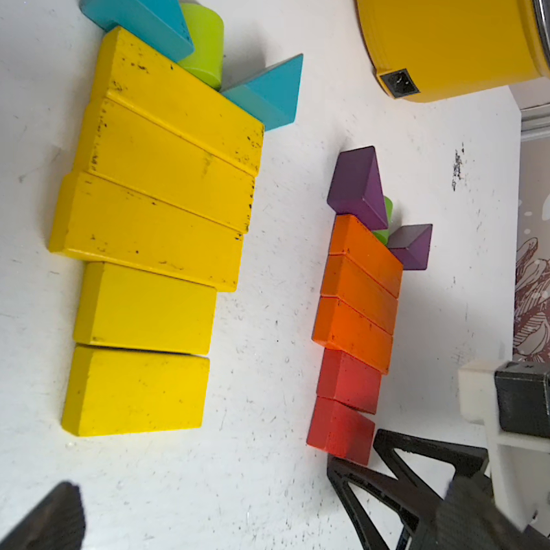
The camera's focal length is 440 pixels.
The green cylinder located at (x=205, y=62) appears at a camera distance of 20.8 cm.
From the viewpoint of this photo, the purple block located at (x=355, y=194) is 29.7 cm away.
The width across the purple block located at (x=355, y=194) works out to 3.6 cm.
